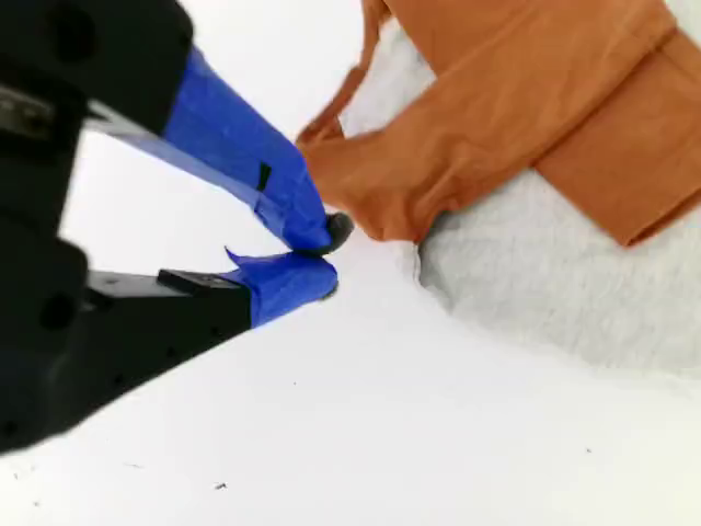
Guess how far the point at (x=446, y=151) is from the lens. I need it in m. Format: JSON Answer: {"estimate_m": 0.198}
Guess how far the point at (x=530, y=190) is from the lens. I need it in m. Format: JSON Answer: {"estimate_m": 0.201}
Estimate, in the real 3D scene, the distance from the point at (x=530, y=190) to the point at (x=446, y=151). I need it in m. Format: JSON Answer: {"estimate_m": 0.038}
